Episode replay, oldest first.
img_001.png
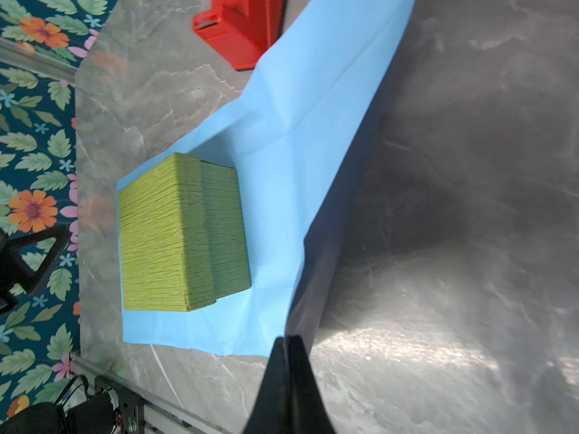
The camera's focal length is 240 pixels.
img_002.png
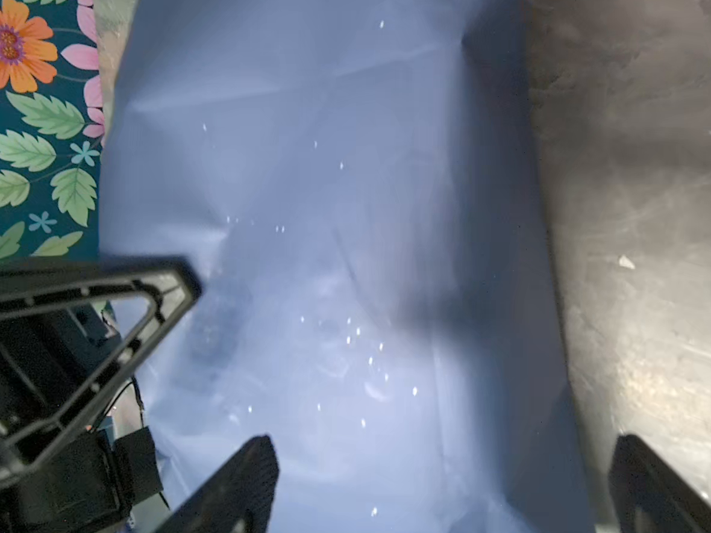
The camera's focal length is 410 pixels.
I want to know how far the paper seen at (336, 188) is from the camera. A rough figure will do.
5 inches
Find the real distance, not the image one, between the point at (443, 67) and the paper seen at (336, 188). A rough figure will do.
2 inches
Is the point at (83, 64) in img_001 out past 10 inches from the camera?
yep
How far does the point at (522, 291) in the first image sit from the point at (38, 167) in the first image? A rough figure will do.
38 inches
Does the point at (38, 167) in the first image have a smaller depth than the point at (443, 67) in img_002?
nope
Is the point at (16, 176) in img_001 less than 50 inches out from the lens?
yep
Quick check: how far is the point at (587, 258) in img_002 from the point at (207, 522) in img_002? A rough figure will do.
6 inches
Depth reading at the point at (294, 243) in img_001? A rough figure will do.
9 inches
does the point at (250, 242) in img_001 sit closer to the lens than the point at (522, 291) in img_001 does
nope
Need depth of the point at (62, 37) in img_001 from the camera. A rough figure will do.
24 inches
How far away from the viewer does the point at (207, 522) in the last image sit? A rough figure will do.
3 inches
